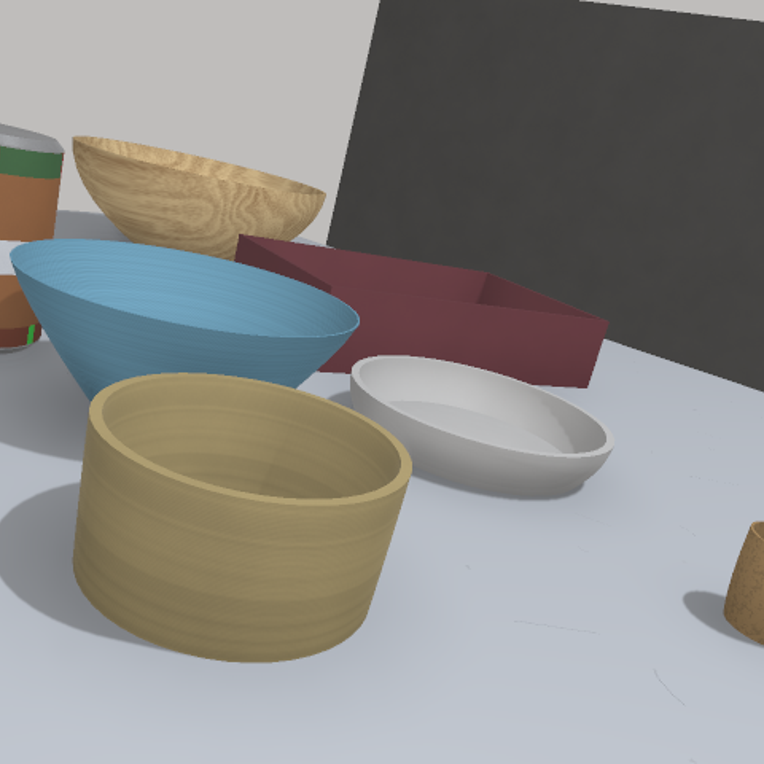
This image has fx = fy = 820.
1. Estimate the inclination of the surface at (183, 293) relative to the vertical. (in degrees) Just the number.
32
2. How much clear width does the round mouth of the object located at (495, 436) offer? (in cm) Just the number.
13.9
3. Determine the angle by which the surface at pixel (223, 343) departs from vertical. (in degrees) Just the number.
25
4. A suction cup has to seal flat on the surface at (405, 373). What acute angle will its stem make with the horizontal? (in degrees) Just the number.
17
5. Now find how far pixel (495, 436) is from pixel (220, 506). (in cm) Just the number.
28.7
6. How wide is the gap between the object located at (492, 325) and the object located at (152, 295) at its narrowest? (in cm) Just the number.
6.6
